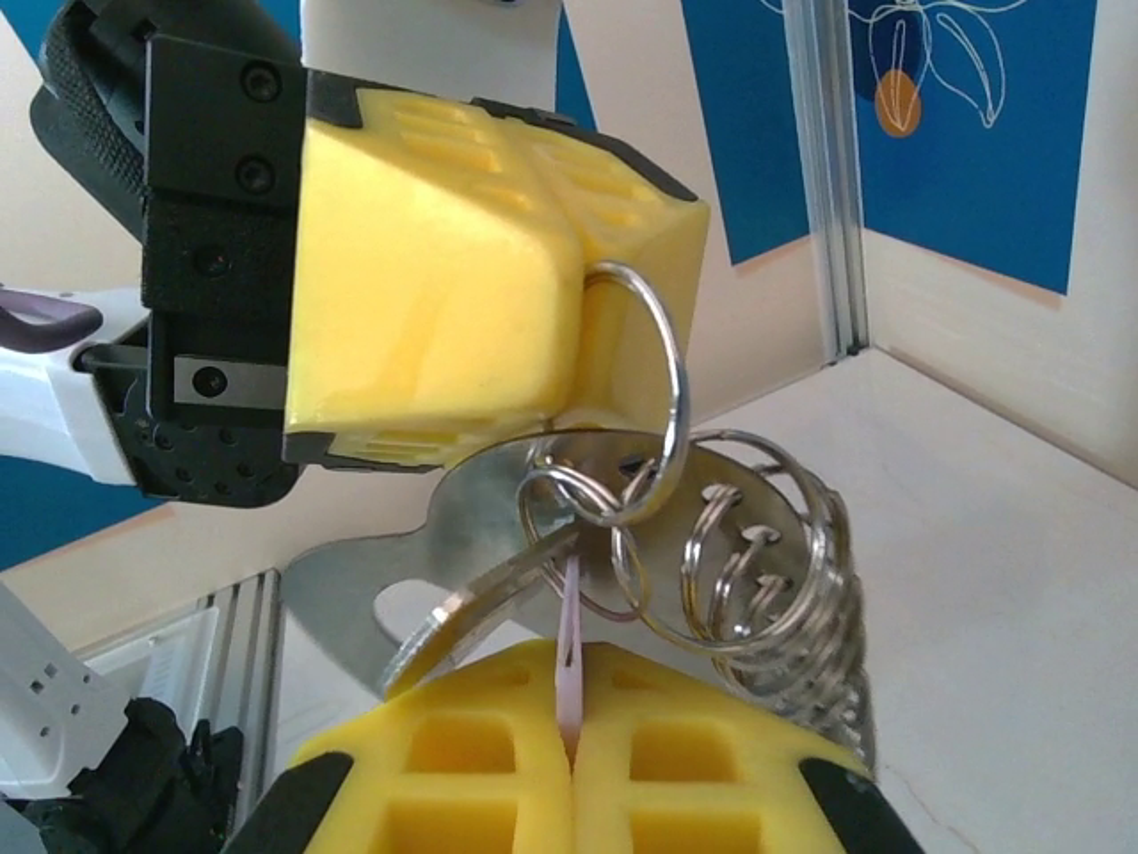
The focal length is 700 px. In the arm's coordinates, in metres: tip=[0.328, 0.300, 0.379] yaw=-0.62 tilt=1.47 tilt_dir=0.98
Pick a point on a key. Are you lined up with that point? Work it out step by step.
Key: pixel (569, 662)
Where the gripper would land if lowered vertically: (575, 676)
Gap right in the picture ≈ 0.004 m
Gap up in the picture ≈ -0.013 m
Picture right, in the arm's axes = (cos(yaw), sin(yaw)) = (cos(-0.62), sin(-0.62)) = (0.814, -0.581)
Picture up, in the arm's axes = (-sin(yaw), cos(yaw)) = (0.581, 0.814)
Move = gap right · picture right + gap up · picture up = 0.004 · (0.814, -0.581) + (-0.013) · (0.581, 0.814) = (-0.004, -0.013) m
Target = tip + move = (0.328, 0.300) + (-0.004, -0.013) = (0.324, 0.287) m
Length of the move = √((-0.004)² + (-0.013)²) = 0.014 m
Lined up (within 0.02 m)? 0.014 < 0.02, so yes
